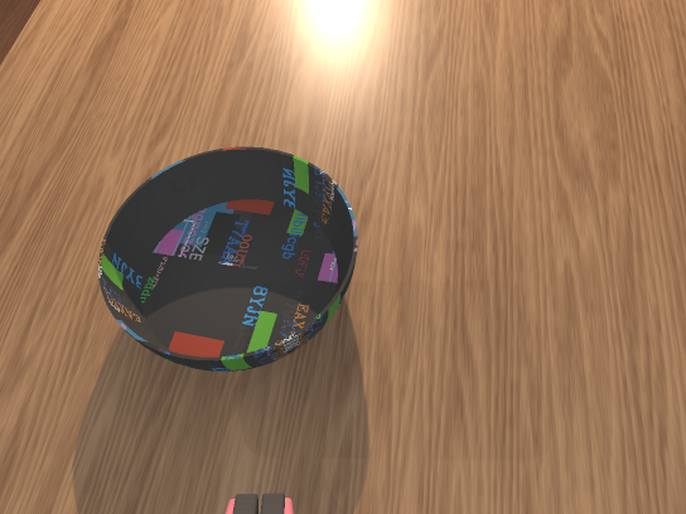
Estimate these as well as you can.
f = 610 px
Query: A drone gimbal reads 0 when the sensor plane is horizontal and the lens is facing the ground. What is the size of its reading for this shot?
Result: around 35°
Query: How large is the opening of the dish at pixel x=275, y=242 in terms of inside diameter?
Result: around 4.4 inches
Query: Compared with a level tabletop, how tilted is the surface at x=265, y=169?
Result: around 76°
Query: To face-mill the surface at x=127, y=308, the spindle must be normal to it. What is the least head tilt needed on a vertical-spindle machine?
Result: around 70°
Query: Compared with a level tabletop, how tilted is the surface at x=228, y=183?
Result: around 68°
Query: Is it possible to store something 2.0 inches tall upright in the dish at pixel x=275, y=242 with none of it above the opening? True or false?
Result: false
